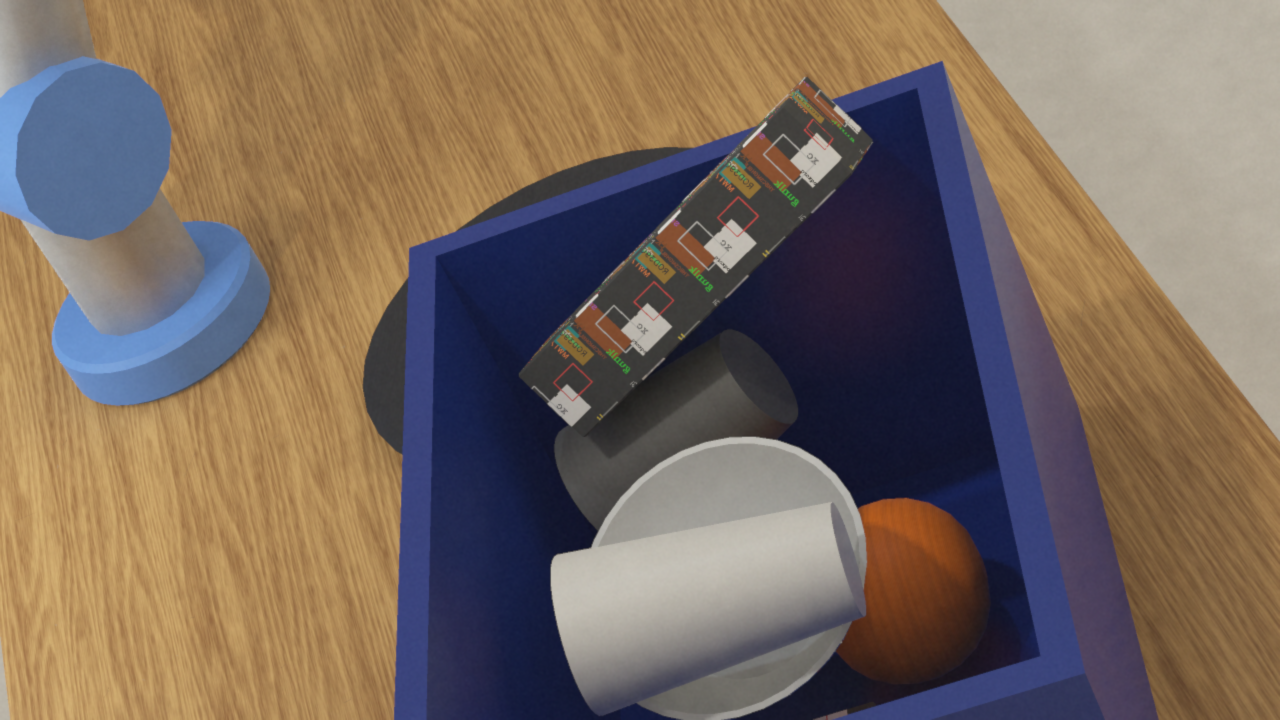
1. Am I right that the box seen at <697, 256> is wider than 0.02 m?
yes
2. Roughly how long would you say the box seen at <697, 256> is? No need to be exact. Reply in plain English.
From one end to the other, the box seen at <697, 256> is roughly 0.2 m.
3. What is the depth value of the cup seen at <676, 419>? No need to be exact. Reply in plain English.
The distance from the camera to the cup seen at <676, 419> is 1.3 m.
